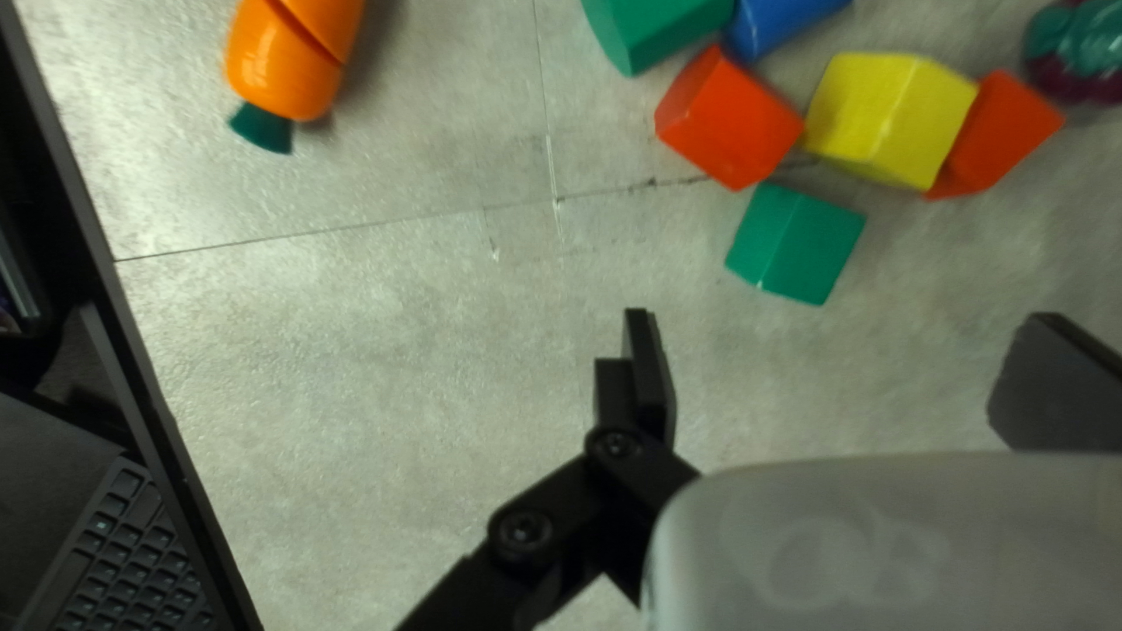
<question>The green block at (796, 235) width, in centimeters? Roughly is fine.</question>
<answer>4 centimeters</answer>
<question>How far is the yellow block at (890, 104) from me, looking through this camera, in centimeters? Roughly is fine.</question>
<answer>22 centimeters</answer>
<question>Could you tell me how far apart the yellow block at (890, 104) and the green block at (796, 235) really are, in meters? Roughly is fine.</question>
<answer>0.06 meters</answer>
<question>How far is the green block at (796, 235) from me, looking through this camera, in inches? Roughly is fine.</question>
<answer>9 inches</answer>
